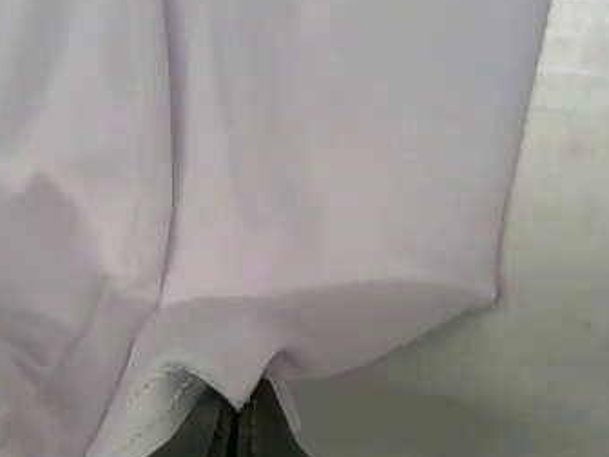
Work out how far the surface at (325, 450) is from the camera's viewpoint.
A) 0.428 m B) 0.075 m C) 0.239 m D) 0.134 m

C

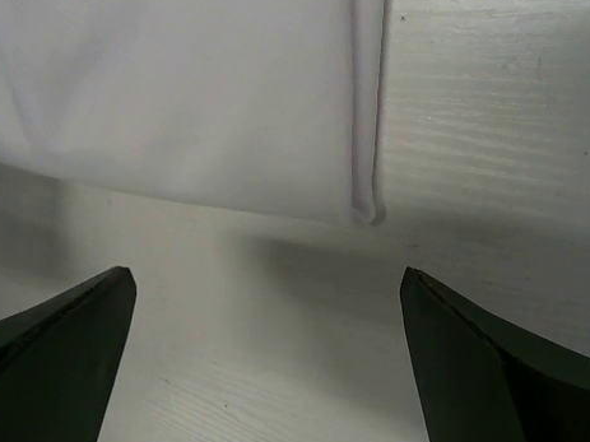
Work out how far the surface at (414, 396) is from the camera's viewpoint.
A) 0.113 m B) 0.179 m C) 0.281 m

B

